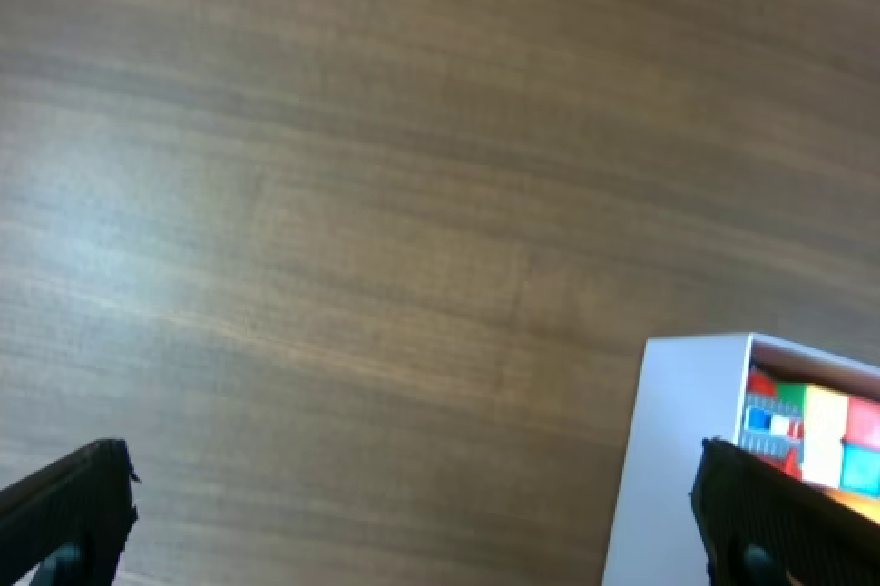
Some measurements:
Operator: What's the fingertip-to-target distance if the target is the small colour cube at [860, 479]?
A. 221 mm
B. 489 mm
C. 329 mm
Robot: C. 329 mm
